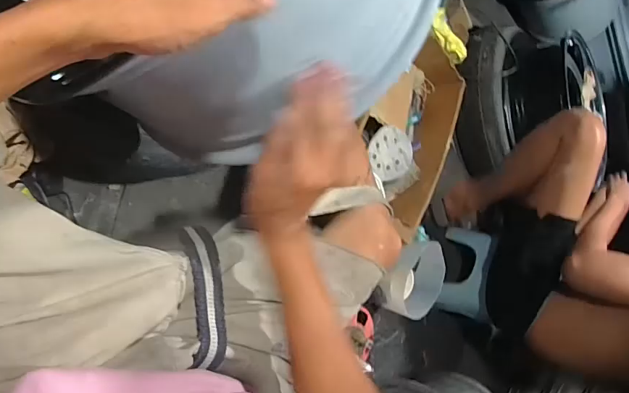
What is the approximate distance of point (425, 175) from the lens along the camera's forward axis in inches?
41.08

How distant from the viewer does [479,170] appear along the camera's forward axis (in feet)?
4.053

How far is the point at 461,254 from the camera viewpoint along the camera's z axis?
4.387ft

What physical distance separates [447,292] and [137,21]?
3.644ft

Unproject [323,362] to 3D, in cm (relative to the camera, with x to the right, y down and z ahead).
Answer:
(1.6, 15.8, 41.2)

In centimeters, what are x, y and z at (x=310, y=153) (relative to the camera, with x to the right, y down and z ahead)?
(-0.3, -3.9, 40.4)

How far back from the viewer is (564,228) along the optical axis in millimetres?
855

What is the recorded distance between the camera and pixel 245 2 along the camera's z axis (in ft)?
0.815

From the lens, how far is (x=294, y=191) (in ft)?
1.343

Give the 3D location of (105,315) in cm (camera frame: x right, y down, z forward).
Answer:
(-18.1, 10.9, 35.4)

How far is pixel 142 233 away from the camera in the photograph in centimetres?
73.6

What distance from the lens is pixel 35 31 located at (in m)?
0.161

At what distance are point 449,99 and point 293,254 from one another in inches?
32.48

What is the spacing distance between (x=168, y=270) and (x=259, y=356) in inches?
6.01

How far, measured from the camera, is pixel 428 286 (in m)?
0.984

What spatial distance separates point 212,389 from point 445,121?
2.936ft
